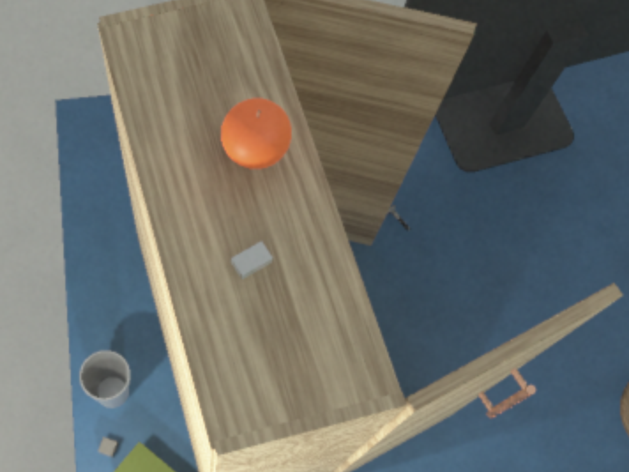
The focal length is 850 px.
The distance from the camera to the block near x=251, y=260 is 80 cm.
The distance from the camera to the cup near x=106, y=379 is 133 cm.
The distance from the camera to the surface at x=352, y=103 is 110 cm.
